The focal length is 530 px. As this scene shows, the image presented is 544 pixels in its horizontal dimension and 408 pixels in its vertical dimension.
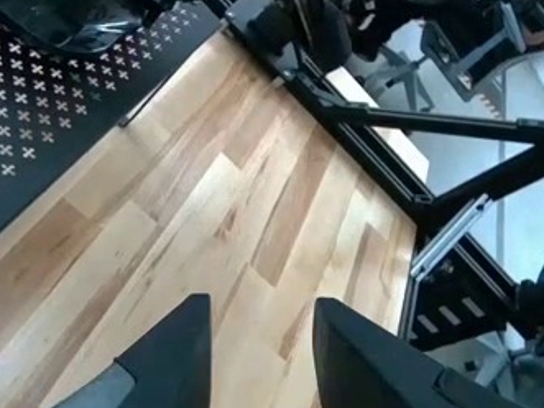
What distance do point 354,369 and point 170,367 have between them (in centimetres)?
3.0

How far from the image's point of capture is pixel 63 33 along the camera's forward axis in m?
0.295

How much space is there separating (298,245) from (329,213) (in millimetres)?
95

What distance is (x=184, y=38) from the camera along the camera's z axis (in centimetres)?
39.8

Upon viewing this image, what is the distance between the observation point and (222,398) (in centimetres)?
45.6

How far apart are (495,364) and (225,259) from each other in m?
2.123

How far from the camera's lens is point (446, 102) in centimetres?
343.1

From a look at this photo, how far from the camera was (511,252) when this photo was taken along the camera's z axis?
9.998ft

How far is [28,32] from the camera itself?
0.277 meters

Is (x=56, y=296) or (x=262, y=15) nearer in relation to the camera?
(x=56, y=296)

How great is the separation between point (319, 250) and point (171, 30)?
342 millimetres

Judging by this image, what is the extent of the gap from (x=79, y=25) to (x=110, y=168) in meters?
0.199

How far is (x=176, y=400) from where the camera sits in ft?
0.204

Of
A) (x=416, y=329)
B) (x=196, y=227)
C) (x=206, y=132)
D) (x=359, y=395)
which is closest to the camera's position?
(x=359, y=395)

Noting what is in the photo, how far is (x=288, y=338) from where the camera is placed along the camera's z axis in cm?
54.4

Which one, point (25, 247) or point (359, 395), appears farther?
point (25, 247)

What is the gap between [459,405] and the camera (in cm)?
6.5

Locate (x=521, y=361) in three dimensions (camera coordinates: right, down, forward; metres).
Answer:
(1.047, 0.665, 2.304)

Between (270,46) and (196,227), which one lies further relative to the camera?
(270,46)

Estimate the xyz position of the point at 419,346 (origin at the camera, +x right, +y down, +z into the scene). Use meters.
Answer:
(0.265, 0.259, 0.978)

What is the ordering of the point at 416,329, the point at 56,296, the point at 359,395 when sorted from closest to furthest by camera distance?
the point at 359,395 < the point at 56,296 < the point at 416,329

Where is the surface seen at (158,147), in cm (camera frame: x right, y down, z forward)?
(-11.8, -5.8, 54.5)

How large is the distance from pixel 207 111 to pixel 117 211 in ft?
0.666
